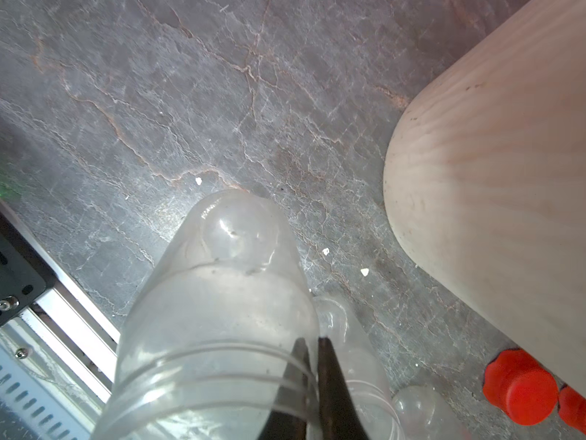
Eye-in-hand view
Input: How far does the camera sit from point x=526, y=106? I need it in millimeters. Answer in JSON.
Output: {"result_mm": 89}
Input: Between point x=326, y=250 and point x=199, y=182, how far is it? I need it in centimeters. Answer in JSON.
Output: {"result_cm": 14.3}
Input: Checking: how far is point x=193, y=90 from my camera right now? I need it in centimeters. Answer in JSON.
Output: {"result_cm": 23.5}
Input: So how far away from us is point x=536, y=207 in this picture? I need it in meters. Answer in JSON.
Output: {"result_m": 0.086}
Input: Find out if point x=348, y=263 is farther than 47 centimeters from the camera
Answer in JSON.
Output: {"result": false}
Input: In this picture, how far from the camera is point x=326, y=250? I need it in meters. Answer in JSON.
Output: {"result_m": 0.261}
